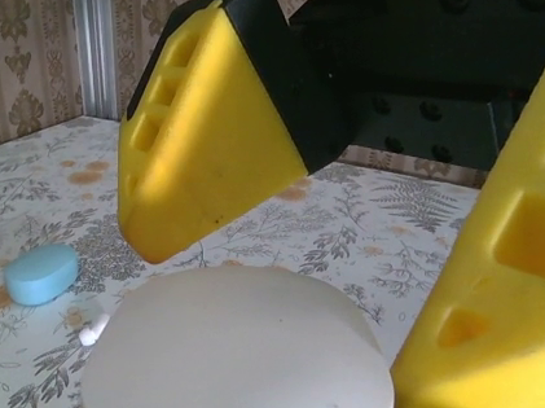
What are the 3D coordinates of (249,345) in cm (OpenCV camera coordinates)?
(-0.3, 1.8, 6.2)

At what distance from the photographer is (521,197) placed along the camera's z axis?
6.5 centimetres

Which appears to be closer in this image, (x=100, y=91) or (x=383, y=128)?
(x=383, y=128)

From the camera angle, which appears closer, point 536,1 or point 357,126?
point 536,1

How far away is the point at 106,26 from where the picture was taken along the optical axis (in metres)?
0.799

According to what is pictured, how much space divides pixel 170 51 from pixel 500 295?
106 millimetres

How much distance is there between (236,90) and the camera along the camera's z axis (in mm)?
134

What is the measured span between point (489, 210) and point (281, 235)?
16.74 inches

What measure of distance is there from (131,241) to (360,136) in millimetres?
82

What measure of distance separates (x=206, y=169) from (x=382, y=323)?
0.925 ft

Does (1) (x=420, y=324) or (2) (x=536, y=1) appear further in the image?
(2) (x=536, y=1)

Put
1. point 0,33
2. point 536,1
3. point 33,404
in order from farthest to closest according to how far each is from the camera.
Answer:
point 0,33 → point 33,404 → point 536,1

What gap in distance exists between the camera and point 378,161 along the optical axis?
28.93 inches

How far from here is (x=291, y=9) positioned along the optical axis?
2.296 feet

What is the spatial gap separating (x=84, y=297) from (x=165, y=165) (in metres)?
0.286

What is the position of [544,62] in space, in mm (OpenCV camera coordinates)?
(55, -28, 109)

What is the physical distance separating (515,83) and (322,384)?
0.296 ft

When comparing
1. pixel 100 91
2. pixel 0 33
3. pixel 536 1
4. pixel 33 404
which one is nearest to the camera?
pixel 536 1

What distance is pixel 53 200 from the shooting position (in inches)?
20.55

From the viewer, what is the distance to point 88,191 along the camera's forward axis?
1.806 ft

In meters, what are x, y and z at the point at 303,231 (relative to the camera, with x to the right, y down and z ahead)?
(0.030, 0.028, 0.504)

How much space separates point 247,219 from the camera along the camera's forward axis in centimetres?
51.8

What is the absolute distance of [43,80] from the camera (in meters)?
0.741
